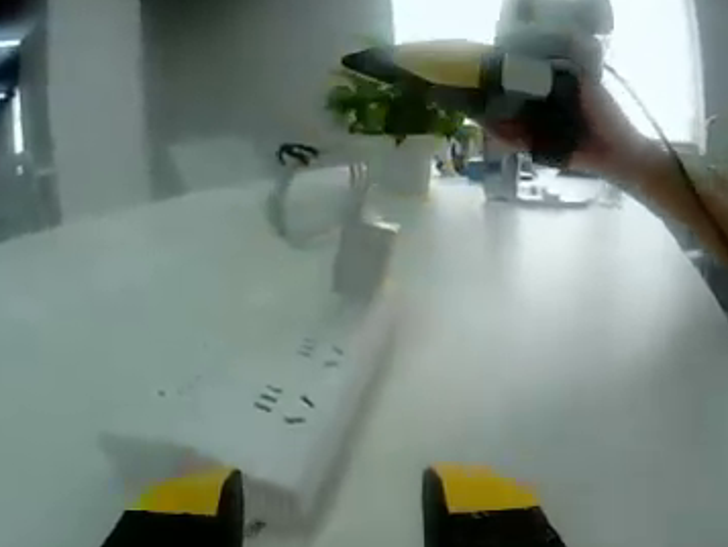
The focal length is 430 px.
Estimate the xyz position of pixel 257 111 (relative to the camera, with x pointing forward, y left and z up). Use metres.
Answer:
(2.732, 0.703, 1.105)

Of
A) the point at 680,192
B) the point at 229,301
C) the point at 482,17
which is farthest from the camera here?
the point at 482,17

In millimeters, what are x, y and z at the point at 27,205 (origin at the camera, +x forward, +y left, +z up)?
(840, 843, 177)

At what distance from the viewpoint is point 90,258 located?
0.525 metres

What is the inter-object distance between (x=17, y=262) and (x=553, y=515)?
74.3 cm

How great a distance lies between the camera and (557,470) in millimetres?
164

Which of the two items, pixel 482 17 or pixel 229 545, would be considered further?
pixel 482 17

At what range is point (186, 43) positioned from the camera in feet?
9.214

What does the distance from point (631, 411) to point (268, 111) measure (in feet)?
9.392

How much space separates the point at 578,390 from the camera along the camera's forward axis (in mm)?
220

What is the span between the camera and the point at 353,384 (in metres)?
0.205

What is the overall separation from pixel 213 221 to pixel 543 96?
2.038ft

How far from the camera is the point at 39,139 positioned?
2.037 m

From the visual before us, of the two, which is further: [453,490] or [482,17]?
[482,17]

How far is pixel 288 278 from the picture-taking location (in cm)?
41.8

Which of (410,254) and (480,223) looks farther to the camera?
(480,223)

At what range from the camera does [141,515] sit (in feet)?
0.254

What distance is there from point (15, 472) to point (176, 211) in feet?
2.594

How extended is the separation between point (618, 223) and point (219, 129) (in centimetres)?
288.7

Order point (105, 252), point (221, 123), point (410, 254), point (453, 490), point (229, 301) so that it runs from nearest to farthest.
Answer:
point (453, 490)
point (229, 301)
point (410, 254)
point (105, 252)
point (221, 123)

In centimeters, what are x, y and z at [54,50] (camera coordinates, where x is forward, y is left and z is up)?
(180.5, 178.6, 133.9)

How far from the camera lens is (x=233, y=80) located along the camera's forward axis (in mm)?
2731

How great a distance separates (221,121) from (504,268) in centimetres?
293.5
